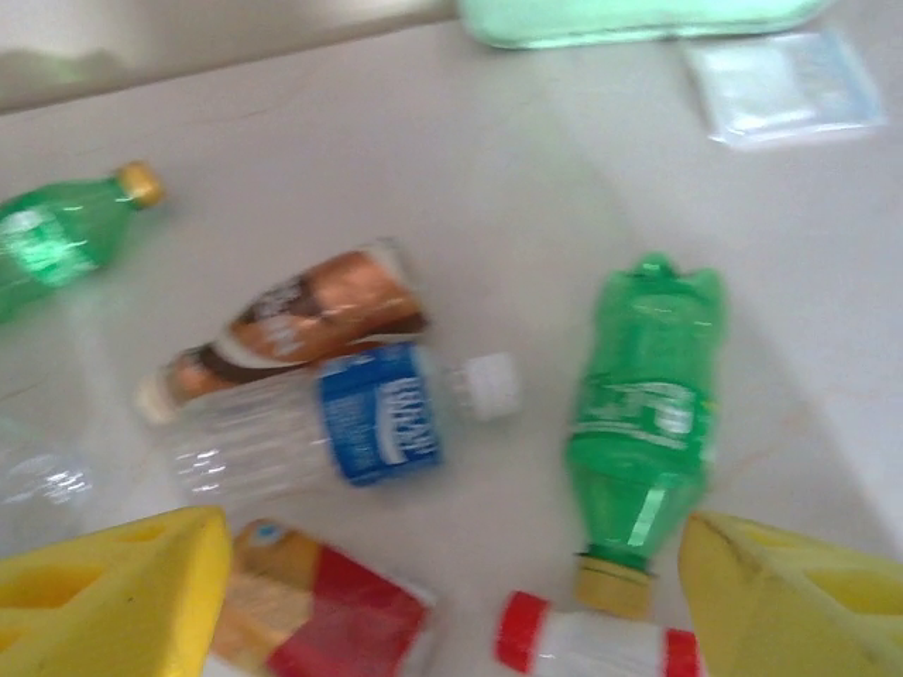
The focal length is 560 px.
Reading the photo as a north-up map, which of the green bottle at [641, 436] or the yellow cap at [613, 588] would you reach first when walking in from its southern edge? Answer: the yellow cap
If this photo were printed on thin paper and viewed from the back against a light, which side would the green bottle at [641, 436] be on, left or right? Answer: left
Would the centre of the photo get closer to the green bottle at [641, 436] if the green bottle at [641, 436] were nudged slightly leftward? Answer: yes
